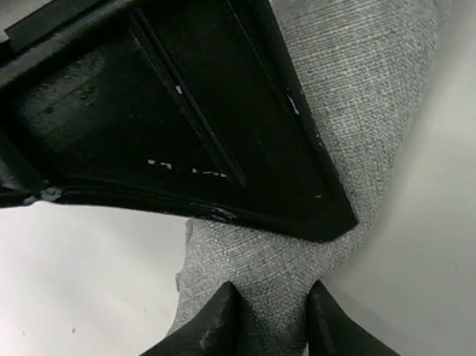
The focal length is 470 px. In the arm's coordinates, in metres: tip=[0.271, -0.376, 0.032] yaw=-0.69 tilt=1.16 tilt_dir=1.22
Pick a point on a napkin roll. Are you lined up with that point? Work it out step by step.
Napkin roll: at (271, 302)
Going straight down, the gripper lands at: (270, 290)
Gap right in the picture ≈ 0.007 m
Gap up in the picture ≈ -0.003 m
Picture right, in the arm's axes = (cos(yaw), sin(yaw)) = (cos(-0.69), sin(-0.69)) = (0.771, -0.637)
Picture up, in the arm's axes = (-sin(yaw), cos(yaw)) = (0.637, 0.771)
Move = gap right · picture right + gap up · picture up = 0.007 · (0.771, -0.637) + (-0.003) · (0.637, 0.771) = (0.003, -0.007) m
New position = tip + move = (0.271, -0.376) + (0.003, -0.007) = (0.274, -0.383) m
Distance to move = √(0.003² + (-0.007)²) = 0.008 m
Lined up (within 0.02 m)? 0.008 < 0.02, so yes
